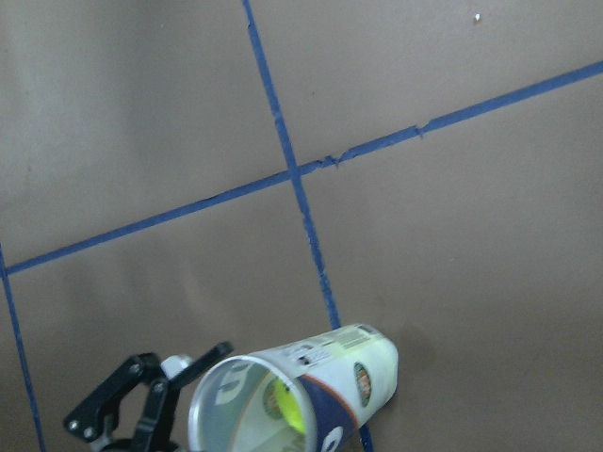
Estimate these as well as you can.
> What's the straight distance from the spot at 115,332 over to the spot at 11,353, in cm? No need to be exact.
roughly 16 cm
> Compute the depth of the spot at 11,353 in camera coordinates. Give it in cm. No need to be exact.
roughly 55 cm
> Need depth of the spot at 353,121 from the camera. Give it in cm. No need to be exact.
roughly 42 cm
> I'm trying to tell which is farther from the camera, the spot at 43,416 or the spot at 425,292.
the spot at 43,416
> Depth reading at the spot at 115,332, in cm? No need to be exact.
roughly 50 cm
